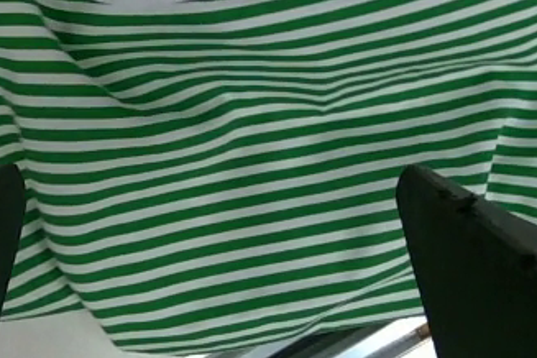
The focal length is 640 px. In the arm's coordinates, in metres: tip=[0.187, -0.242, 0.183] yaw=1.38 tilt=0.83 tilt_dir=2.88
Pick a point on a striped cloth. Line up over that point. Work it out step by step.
Striped cloth: at (212, 48)
Going straight down, the gripper lands at: (196, 136)
Gap right in the image ≈ 0.006 m
Gap up in the image ≈ 0.040 m
Image right, in the arm's axes = (cos(yaw), sin(yaw)) = (cos(1.38), sin(1.38)) = (0.190, 0.982)
Image up, in the arm's axes = (-sin(yaw), cos(yaw)) = (-0.982, 0.190)
Move = gap right · image right + gap up · image up = 0.006 · (0.190, 0.982) + 0.040 · (-0.982, 0.190) = (-0.038, 0.013) m
Target = tip + move = (0.187, -0.242) + (-0.038, 0.013) = (0.149, -0.229) m
Length of the move = √((-0.038)² + 0.013²) = 0.040 m
Lined up to begin with (within 0.02 m)? 0.040 ≥ 0.02, so no
